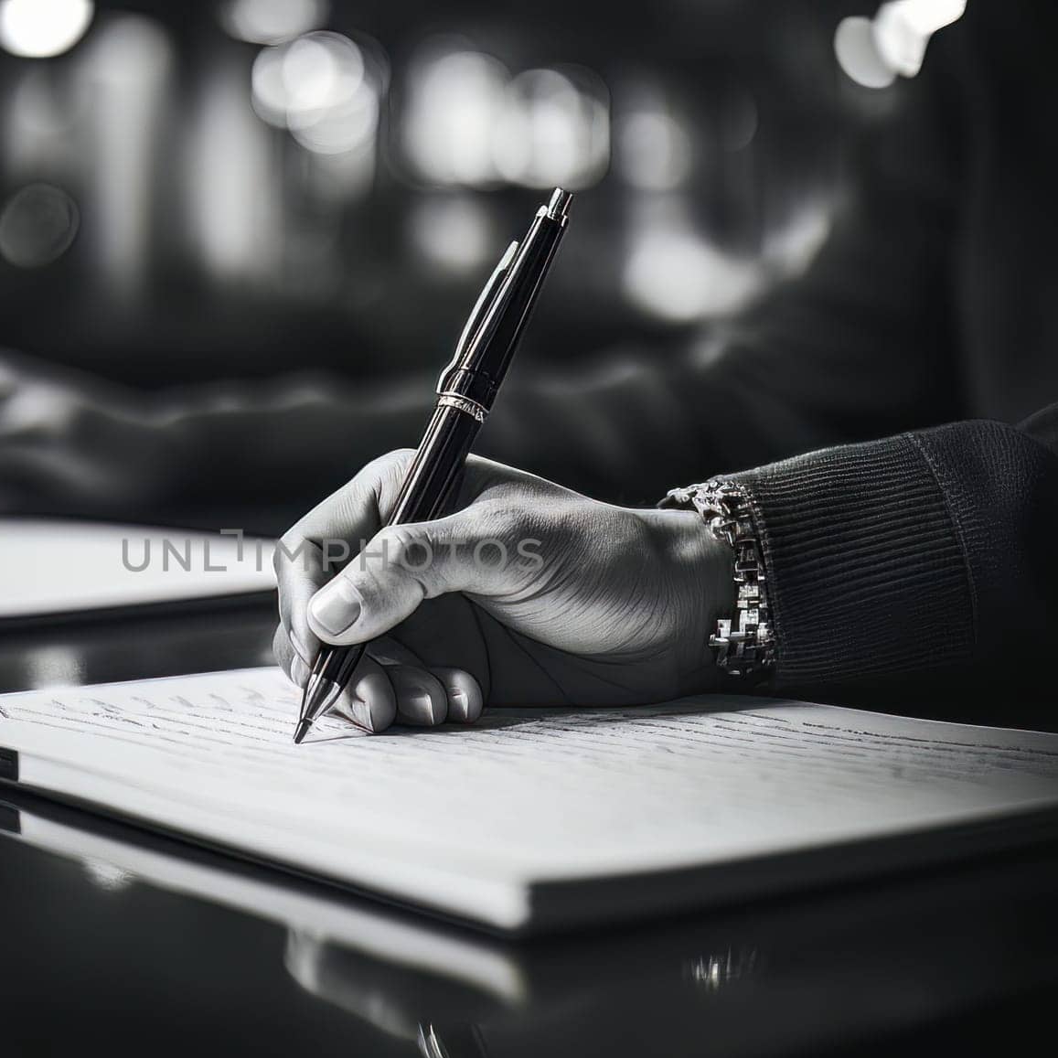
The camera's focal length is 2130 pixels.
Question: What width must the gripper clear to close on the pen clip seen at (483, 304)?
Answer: 0.4 cm

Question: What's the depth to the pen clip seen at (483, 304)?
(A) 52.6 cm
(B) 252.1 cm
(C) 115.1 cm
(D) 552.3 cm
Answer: (A)

